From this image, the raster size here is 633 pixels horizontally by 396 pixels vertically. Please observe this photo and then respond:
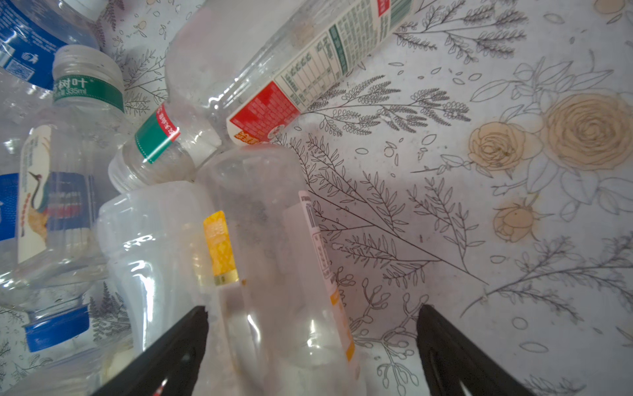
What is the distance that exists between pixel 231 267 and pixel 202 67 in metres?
0.092

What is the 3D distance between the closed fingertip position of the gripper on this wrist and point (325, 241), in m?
0.055

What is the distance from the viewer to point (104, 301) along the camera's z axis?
0.189m

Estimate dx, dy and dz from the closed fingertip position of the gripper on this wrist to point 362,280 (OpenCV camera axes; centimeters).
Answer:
(3.1, -0.1, 4.1)

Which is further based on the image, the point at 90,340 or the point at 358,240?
the point at 90,340

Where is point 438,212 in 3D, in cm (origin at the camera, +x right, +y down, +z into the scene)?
(7.3, 1.0, 12.8)

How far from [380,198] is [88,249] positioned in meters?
0.171

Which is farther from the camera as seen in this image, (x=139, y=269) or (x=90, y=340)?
(x=90, y=340)

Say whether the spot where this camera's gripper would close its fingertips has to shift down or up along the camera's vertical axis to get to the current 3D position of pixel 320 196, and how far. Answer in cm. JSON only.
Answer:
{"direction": "up", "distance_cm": 4.8}

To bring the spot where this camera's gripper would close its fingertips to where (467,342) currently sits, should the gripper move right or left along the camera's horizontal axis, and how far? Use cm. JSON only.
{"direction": "right", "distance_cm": 5.1}

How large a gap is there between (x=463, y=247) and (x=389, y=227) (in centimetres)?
4.0

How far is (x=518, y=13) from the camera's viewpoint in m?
0.128

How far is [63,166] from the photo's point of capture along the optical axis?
0.427 ft

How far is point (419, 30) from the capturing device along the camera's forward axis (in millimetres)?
141

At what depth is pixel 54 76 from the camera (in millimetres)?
165

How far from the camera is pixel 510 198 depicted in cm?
12.0

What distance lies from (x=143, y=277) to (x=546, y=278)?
0.200 metres

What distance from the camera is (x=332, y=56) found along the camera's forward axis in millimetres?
112

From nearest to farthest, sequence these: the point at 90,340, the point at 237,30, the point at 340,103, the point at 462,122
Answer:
the point at 237,30 < the point at 462,122 < the point at 340,103 < the point at 90,340

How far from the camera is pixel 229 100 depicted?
0.107 metres

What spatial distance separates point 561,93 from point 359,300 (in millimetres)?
153

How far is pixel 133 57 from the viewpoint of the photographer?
0.209 meters

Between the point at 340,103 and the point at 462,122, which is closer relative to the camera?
the point at 462,122

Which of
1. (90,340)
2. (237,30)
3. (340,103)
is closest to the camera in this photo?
(237,30)

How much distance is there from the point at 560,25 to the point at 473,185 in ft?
0.309

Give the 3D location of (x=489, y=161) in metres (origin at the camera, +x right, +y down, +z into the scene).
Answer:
(0.099, -0.017, 0.124)

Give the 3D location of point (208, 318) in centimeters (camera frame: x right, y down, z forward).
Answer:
(-4.8, 5.4, 10.2)
